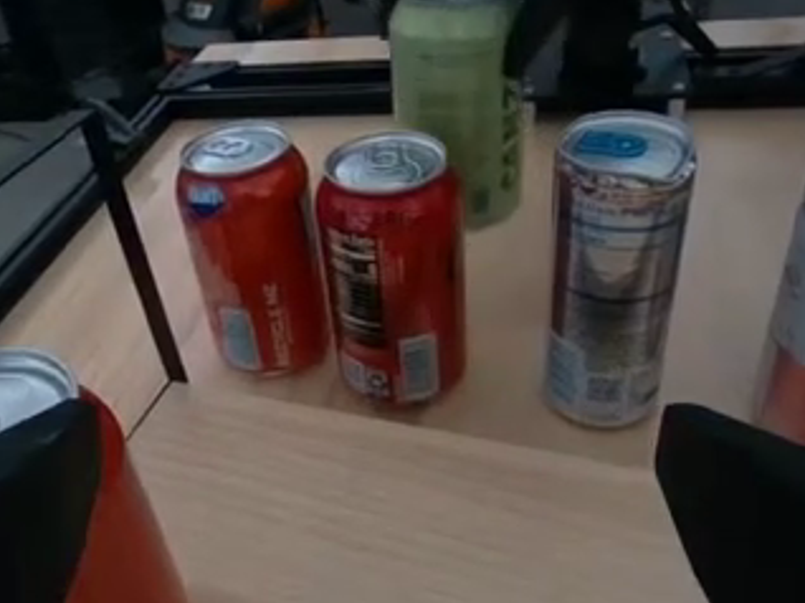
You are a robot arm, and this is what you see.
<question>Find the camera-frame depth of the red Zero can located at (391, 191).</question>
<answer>Roughly 33.9 centimetres from the viewpoint.</answer>
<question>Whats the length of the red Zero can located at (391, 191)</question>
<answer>Looks like 12.7 centimetres.</answer>
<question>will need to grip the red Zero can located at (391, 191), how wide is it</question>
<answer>6.0 centimetres</answer>
